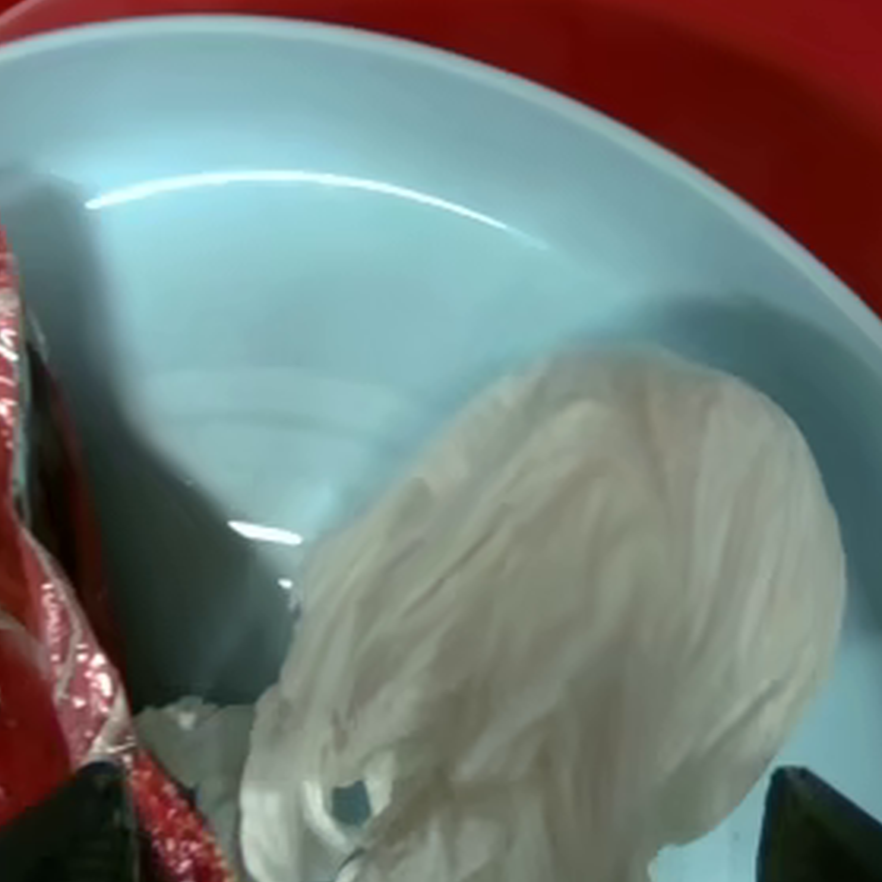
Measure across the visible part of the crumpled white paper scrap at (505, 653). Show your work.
Real size ≈ 4.8 cm
Edge pixels: (360, 510), (696, 840)
Size in pixels = √((696 − 360)² + (840 − 510)²) = 471 px
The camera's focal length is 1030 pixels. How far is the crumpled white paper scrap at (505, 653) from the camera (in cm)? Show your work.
Depth = focal length × real size / size in pixels = 1030 × 4.8 / 471 = 10.5 cm
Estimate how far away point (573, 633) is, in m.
0.099
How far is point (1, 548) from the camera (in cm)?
12.1
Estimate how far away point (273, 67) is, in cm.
10.1
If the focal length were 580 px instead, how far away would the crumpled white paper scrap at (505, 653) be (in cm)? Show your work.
Depth = focal length × real size / size in pixels = 580 × 4.8 / 471 = 5.9 cm
